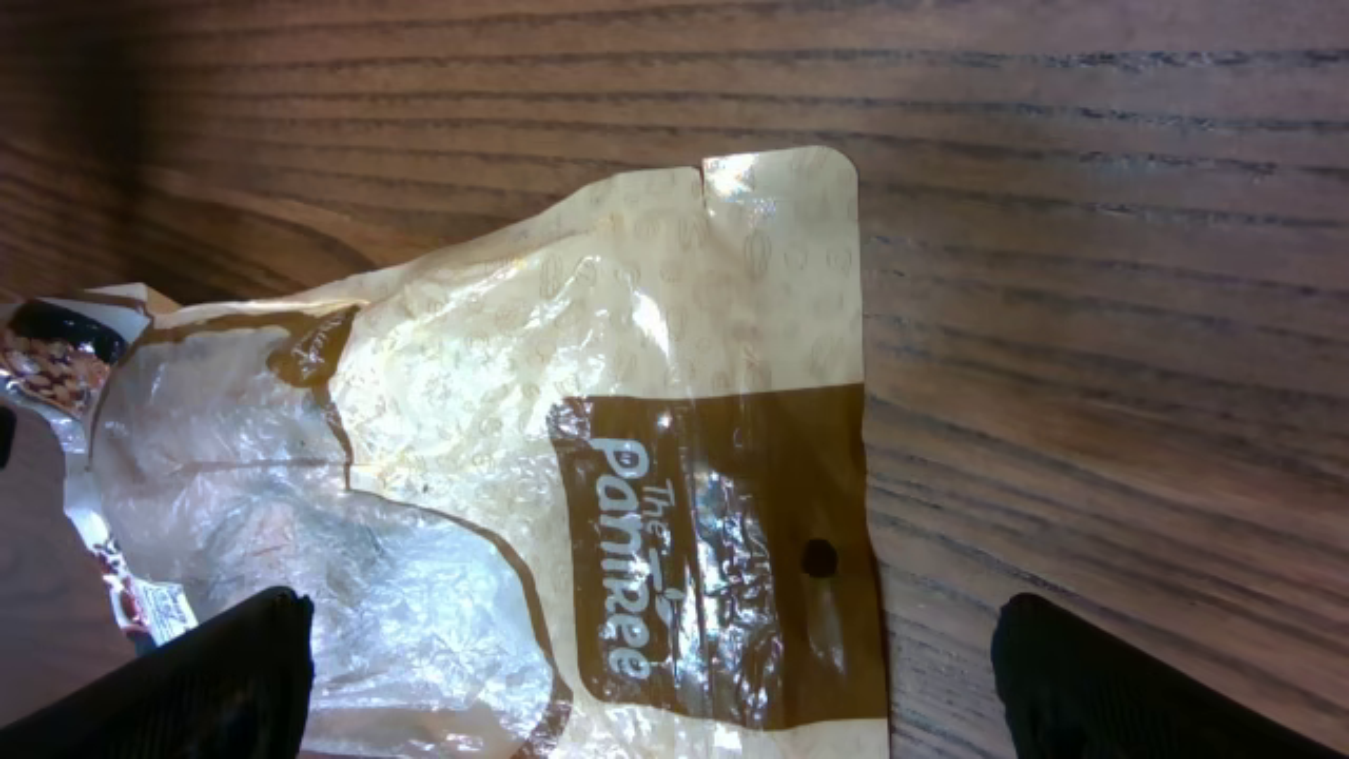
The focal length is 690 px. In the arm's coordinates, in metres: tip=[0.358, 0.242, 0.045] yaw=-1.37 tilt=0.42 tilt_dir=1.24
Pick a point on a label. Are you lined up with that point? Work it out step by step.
Label: pixel (724, 570)
Spot straight below the gripper: (745, 513)
Offset right in the picture ~ -0.003 m
Offset up in the picture ~ -0.012 m
Picture right, in the arm's axes = (cos(yaw), sin(yaw)) = (cos(-1.37), sin(-1.37)) = (0.199, -0.980)
Picture up, in the arm's axes = (-sin(yaw), cos(yaw)) = (0.980, 0.199)
Move = offset right * picture right + offset up * picture up = -0.003 * (0.199, -0.980) + (-0.012) * (0.980, 0.199) = (-0.012, 0.001) m
Target = tip + move = (0.358, 0.242) + (-0.012, 0.001) = (0.346, 0.243) m
Distance to move = sqrt((-0.012)**2 + 0.001**2) = 0.012 m
Lined up (within 0.02 m)? 0.012 < 0.02, so yes
